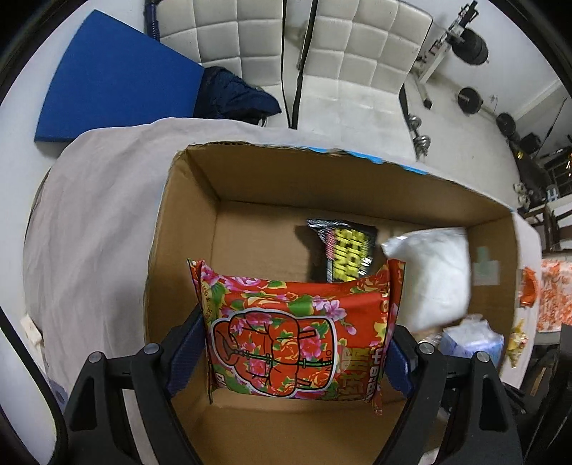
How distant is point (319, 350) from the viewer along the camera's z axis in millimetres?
82

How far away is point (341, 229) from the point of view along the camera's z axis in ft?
0.686

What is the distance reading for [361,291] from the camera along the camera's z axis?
0.271 ft

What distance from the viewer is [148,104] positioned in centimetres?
34.8

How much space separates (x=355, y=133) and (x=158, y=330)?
0.692 m

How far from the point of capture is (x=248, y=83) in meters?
0.590

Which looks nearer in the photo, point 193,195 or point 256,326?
point 256,326

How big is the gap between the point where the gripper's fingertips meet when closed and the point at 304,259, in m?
0.095

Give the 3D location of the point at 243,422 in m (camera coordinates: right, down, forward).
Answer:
(-0.046, 0.188, 0.165)

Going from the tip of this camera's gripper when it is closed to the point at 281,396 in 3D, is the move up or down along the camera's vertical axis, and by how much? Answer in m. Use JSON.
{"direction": "down", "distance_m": 0.038}

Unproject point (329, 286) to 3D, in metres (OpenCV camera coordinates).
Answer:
(0.017, 0.019, 0.088)

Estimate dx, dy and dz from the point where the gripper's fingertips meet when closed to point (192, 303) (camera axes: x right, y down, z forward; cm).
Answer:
(-8.1, 1.7, 3.7)

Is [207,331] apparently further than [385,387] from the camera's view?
No

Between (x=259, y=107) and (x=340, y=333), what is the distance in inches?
25.21

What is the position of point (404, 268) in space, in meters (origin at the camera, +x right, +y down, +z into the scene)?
(0.048, 0.011, 0.080)

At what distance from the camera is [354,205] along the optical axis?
20.6 cm

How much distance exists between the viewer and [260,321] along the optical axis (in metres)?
0.085

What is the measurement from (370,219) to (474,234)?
15.3cm

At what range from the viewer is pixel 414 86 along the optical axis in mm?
1238

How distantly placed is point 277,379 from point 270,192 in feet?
0.509

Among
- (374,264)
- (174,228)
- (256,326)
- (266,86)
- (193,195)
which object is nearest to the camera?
(256,326)

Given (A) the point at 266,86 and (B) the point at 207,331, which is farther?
(A) the point at 266,86

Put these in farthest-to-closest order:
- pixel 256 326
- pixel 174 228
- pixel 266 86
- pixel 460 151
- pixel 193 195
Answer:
pixel 460 151
pixel 266 86
pixel 193 195
pixel 174 228
pixel 256 326

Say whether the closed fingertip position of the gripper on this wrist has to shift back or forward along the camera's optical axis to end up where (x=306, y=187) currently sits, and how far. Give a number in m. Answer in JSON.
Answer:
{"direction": "forward", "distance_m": 0.050}

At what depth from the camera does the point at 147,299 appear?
108 millimetres

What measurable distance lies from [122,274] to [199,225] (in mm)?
130

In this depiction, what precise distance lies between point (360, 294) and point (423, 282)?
13.5 centimetres
